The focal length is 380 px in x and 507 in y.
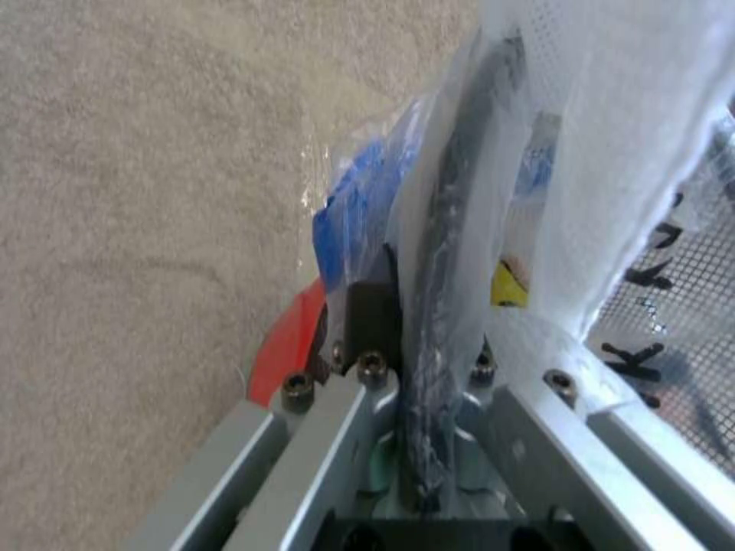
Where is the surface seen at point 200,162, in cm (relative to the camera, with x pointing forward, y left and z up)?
(36.9, 16.3, 8.2)

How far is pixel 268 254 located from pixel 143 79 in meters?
0.17

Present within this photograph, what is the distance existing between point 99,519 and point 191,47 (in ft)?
1.09

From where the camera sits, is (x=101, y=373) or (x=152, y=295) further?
(x=152, y=295)

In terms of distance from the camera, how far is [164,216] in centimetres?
34.1

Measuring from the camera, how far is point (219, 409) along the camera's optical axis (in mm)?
337

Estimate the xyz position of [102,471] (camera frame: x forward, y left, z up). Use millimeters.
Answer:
(284, 202, -114)

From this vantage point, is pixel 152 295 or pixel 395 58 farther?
pixel 395 58

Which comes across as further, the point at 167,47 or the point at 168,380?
the point at 167,47

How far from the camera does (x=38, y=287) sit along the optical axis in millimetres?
282

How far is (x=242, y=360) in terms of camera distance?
35.7cm

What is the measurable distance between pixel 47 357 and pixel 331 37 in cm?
40.9

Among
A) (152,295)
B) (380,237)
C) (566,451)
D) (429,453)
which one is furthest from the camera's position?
(152,295)

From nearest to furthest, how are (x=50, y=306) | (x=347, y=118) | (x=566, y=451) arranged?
(x=566, y=451), (x=50, y=306), (x=347, y=118)

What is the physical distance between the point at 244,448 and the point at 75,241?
31.1 cm

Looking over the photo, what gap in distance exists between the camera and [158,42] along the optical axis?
369 millimetres

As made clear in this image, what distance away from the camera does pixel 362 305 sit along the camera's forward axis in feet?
0.37

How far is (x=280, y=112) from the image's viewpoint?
433mm

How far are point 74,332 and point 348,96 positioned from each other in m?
0.36

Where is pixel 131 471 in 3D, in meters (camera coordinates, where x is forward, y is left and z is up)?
(0.294, 0.186, -0.118)

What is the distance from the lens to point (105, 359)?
0.974ft

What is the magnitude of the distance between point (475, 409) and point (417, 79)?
55.6 cm

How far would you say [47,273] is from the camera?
0.939ft
